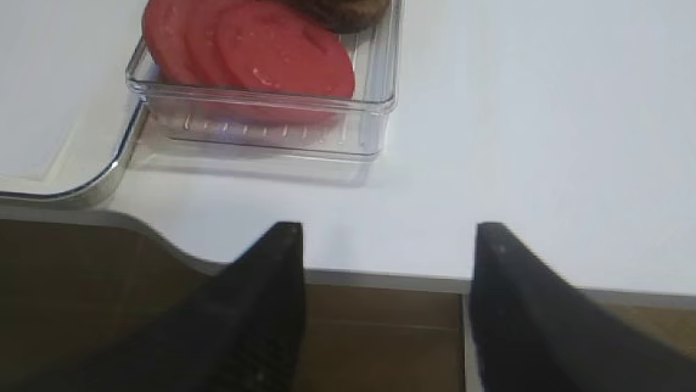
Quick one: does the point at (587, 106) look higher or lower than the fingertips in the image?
Higher.
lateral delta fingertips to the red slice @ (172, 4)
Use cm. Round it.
Left by 12cm.
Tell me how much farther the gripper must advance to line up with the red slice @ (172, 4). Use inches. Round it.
9in.
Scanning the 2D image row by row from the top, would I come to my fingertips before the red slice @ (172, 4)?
No.
